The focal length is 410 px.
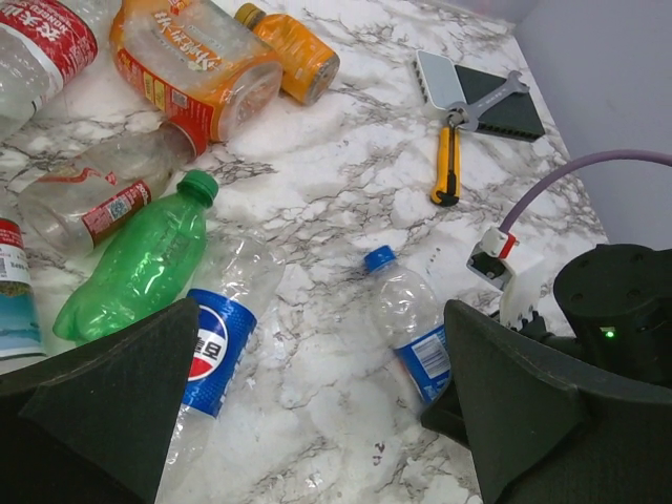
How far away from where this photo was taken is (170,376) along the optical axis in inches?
4.90

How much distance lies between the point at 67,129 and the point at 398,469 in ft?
1.361

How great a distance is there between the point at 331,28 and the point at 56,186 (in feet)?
1.370

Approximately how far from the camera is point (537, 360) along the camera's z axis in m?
0.089

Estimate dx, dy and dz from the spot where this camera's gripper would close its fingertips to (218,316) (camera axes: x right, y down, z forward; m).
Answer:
(-0.078, 0.023, 0.139)

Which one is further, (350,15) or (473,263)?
(350,15)

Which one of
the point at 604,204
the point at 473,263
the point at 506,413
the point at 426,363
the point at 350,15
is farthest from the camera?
the point at 604,204

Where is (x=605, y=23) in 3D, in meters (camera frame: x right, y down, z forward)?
(0.446, -0.391, 0.682)

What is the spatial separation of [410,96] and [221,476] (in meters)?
0.505

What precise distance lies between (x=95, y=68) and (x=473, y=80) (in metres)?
0.496

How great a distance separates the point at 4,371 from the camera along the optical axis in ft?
0.755

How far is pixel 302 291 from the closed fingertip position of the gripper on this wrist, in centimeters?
24.4

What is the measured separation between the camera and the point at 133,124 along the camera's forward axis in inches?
14.74

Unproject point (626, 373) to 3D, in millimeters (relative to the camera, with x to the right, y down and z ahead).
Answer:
(163, 66, 231)

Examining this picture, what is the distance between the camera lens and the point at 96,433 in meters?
0.087

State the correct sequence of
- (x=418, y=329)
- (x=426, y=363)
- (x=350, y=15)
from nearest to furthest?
(x=426, y=363)
(x=418, y=329)
(x=350, y=15)

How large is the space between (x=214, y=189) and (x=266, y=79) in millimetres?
127

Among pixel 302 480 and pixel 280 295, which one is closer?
pixel 302 480

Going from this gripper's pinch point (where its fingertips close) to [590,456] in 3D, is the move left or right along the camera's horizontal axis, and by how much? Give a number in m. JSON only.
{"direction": "right", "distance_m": 0.046}

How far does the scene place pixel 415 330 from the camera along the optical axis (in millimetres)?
409

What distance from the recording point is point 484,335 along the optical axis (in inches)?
4.30

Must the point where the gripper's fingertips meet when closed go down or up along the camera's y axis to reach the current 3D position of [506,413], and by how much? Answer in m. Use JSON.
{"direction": "down", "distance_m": 0.018}

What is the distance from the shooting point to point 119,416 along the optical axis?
96 millimetres

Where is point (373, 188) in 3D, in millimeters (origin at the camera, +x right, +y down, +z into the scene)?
(39, -79, 477)

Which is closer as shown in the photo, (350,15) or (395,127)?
(395,127)

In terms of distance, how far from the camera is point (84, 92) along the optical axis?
0.364m

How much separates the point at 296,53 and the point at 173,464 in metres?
0.393
